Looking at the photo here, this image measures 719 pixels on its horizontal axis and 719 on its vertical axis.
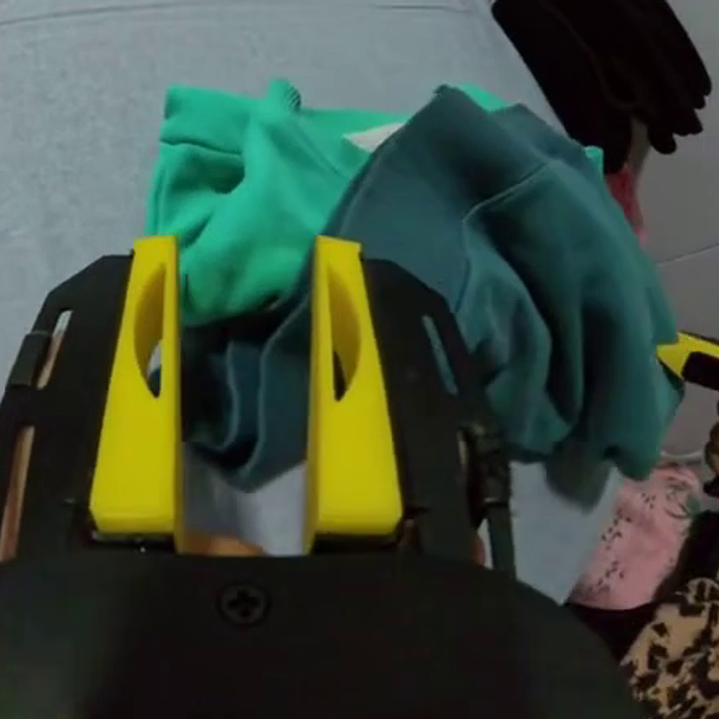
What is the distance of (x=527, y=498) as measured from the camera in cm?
34.7

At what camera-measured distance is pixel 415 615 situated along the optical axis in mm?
58

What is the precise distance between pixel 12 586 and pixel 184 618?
0.023m

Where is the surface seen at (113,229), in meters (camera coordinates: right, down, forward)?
(-0.105, -0.054, 0.170)

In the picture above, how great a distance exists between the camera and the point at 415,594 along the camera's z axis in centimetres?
5.9

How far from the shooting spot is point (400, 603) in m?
0.058

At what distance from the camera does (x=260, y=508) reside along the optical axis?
0.692ft

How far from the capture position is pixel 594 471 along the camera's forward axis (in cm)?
42.6

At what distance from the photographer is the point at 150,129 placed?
0.596 feet

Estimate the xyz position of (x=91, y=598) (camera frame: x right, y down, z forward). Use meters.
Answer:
(-0.031, 0.033, 0.048)

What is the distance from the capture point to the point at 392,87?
0.979 feet

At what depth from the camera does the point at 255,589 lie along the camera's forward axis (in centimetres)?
5.5

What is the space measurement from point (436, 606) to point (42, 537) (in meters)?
0.057

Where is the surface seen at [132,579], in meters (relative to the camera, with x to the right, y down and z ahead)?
(-0.027, 0.030, 0.051)
